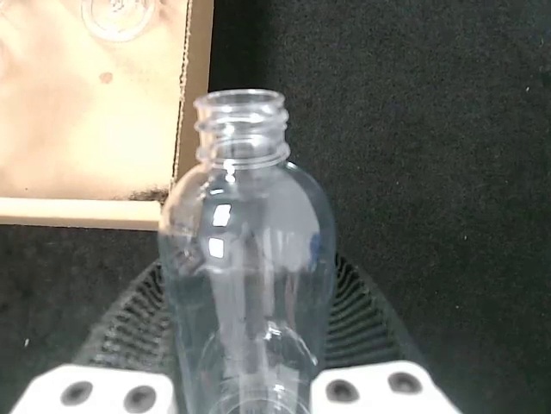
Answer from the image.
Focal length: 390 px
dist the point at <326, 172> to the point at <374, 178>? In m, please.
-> 0.022 m
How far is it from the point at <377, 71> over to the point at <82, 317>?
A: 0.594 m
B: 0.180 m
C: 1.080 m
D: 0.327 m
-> B: 0.180 m
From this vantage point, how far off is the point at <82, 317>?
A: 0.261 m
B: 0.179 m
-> B: 0.179 m
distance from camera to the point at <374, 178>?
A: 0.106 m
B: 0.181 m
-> B: 0.181 m
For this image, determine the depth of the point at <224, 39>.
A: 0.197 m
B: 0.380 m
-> A: 0.197 m
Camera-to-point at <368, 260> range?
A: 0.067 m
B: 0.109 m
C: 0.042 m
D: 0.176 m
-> D: 0.176 m
